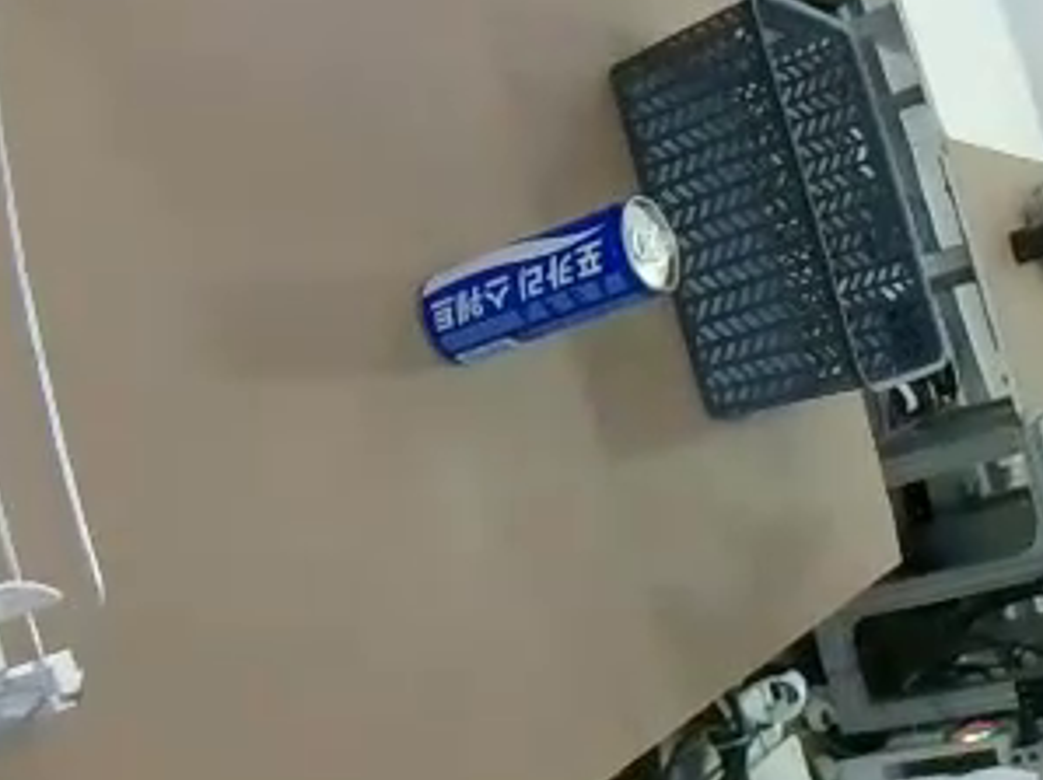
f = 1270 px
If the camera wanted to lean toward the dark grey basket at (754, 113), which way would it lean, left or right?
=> Right.
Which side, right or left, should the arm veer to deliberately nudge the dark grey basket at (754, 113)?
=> Right.
